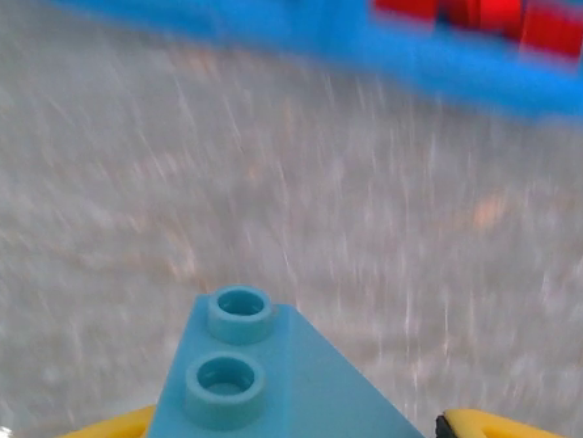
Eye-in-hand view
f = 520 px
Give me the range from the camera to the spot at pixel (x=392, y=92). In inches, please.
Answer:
Approx. 10.3 inches
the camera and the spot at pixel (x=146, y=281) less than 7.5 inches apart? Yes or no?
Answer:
No
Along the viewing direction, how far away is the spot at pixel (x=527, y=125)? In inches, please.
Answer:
Approx. 10.6 inches
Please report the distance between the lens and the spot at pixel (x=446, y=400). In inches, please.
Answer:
Approx. 10.6 inches
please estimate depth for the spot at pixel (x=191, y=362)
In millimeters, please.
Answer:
Approx. 70 millimeters
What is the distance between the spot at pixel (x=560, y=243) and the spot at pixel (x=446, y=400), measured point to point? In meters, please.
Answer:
Approx. 0.105 meters
